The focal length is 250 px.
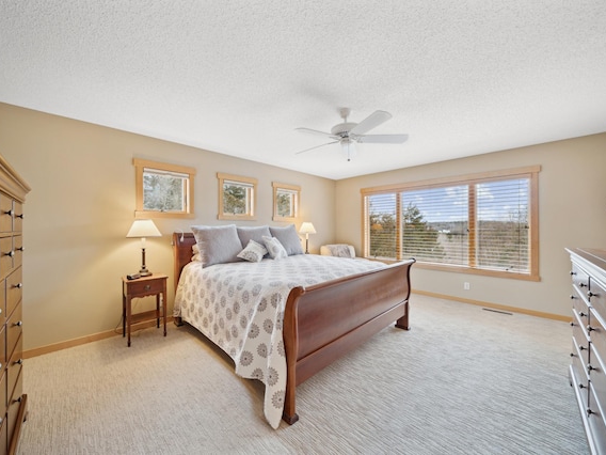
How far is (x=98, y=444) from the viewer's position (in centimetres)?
151

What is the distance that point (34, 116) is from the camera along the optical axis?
101 inches

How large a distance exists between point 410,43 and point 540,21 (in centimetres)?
72

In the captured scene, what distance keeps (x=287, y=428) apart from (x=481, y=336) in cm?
262

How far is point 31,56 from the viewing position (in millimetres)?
1780

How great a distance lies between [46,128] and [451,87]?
4047 mm

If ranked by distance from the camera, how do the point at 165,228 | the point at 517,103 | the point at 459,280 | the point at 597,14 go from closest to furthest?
the point at 597,14 → the point at 517,103 → the point at 165,228 → the point at 459,280

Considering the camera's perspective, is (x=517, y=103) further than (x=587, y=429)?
Yes

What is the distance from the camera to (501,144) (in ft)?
12.5

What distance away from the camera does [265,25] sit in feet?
5.12

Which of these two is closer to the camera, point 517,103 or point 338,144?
point 517,103

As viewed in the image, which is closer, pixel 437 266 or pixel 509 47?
pixel 509 47

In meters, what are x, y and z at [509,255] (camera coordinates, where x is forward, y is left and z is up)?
(4.10, -3.24, -0.45)

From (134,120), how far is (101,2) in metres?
1.68

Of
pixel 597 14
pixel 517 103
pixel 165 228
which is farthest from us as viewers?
pixel 165 228

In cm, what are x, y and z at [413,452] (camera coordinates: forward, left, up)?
(151, -64, -131)

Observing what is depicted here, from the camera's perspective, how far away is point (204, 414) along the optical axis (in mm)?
1777

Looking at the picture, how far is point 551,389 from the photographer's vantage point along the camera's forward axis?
2.09 m

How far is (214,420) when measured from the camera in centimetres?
173

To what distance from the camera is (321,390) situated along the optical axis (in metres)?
2.06

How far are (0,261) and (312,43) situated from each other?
6.73 ft

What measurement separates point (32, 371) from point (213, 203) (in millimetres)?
2666

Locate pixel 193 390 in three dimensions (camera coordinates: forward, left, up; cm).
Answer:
(204, 89, -132)
